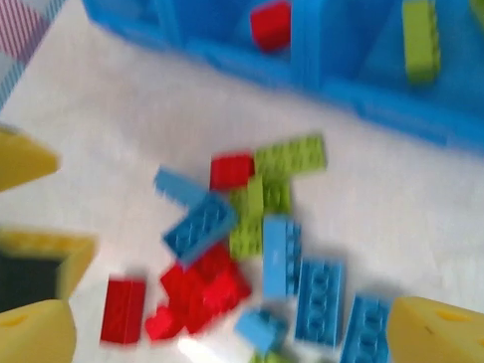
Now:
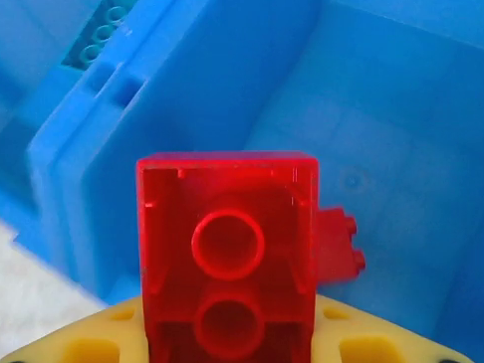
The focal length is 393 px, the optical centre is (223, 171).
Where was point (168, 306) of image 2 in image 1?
on the gripper
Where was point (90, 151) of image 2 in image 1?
out of view
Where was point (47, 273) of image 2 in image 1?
[165, 73]
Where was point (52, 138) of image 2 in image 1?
out of view
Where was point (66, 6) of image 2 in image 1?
out of view
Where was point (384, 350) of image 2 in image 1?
on the gripper
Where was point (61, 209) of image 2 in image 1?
out of view
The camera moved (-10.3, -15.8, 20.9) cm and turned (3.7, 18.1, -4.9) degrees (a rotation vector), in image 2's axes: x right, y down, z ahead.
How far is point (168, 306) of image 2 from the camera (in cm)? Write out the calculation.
Match in image 1: it moves with the camera, so can't triangulate
Depth by eye: about 7.5 cm
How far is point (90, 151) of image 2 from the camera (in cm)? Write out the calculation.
Match in image 1: out of view, so can't triangulate
Depth by eye: about 11.6 cm
